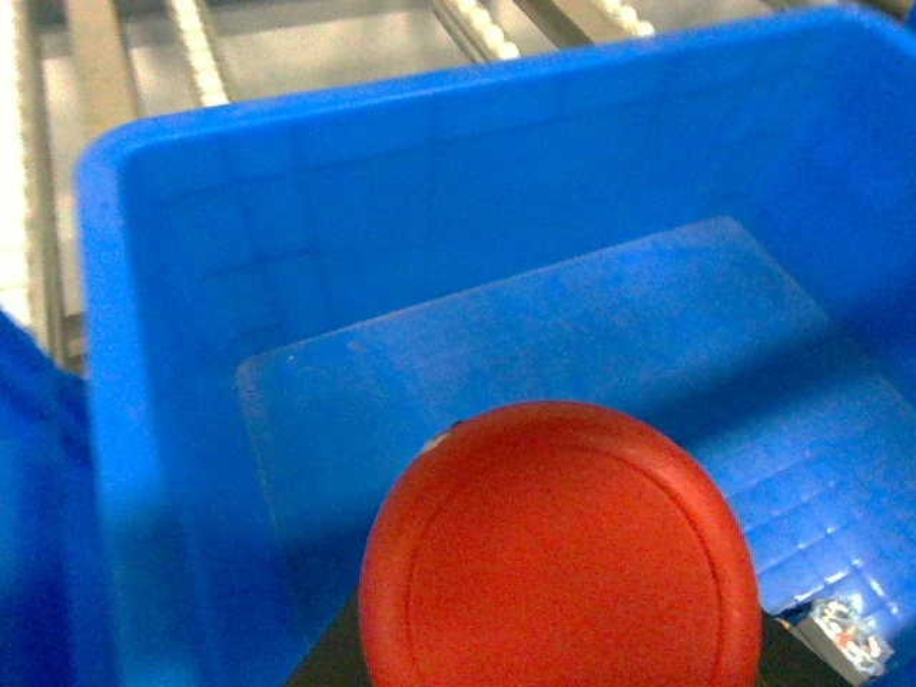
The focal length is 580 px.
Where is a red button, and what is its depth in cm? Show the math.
Location: (558, 550)
Edge pixels: (367, 543), (746, 543)
Span in the image = 746 - 367 = 379 px
True span ≈ 4.3 cm
Depth = focal length × true span / span in the image = 580 × 4.3 / 379 = 6.6 cm
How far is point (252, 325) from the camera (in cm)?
31.4
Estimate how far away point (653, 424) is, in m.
0.353
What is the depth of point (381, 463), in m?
0.319
